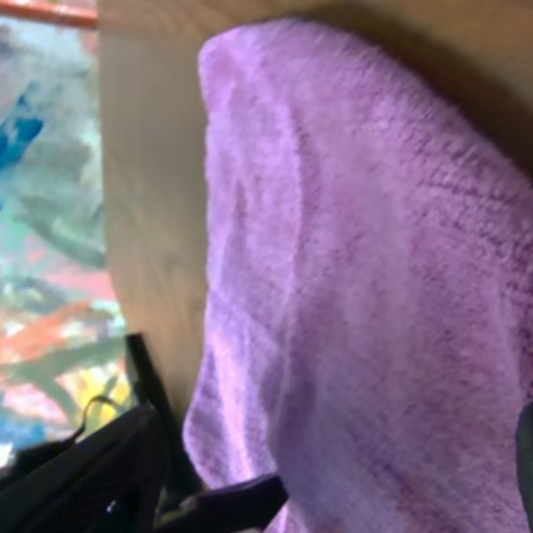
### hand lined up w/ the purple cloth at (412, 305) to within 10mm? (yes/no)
No

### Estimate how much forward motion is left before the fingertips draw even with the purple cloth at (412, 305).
That'd be 64mm.

